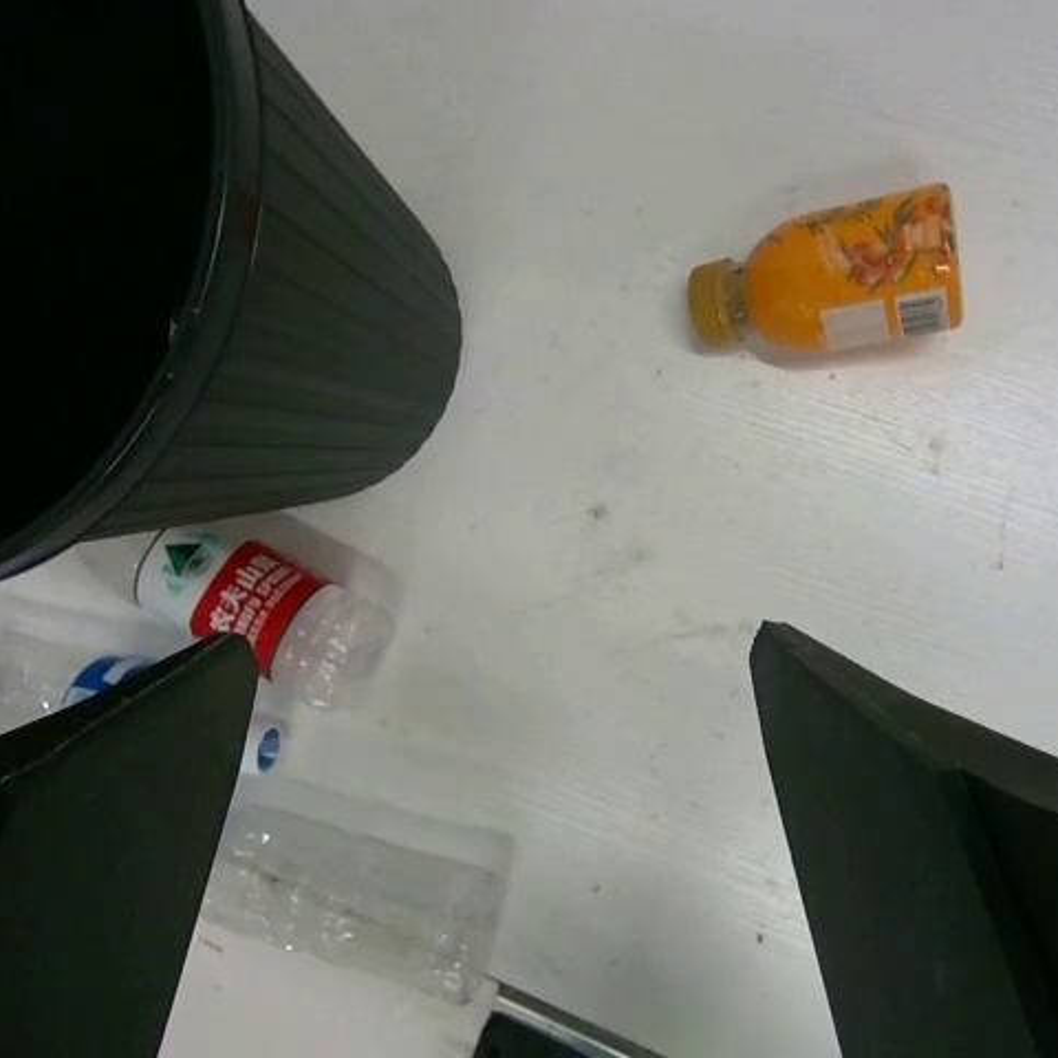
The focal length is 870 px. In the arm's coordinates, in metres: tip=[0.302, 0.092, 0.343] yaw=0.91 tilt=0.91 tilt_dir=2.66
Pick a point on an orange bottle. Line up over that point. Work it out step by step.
Orange bottle: pixel (862, 274)
Spot straight below the gripper: (656, 583)
Gap right in the image ≈ 0.097 m
Gap up in the image ≈ 0.135 m
Image right, in the arm's axes = (cos(yaw), sin(yaw)) = (cos(0.91), sin(0.91)) = (0.614, 0.790)
Image up, in the arm's axes = (-sin(yaw), cos(yaw)) = (-0.790, 0.614)
Move = gap right × image right + gap up × image up = 0.097 × (0.614, 0.790) + 0.135 × (-0.790, 0.614) = (-0.047, 0.160) m
Goal = tip + move = (0.302, 0.092) + (-0.047, 0.160) = (0.255, 0.252) m
Distance to move = √((-0.047)² + 0.160²) = 0.167 m
Already lined up (within 0.02 m)? 0.167 ≥ 0.02, so no
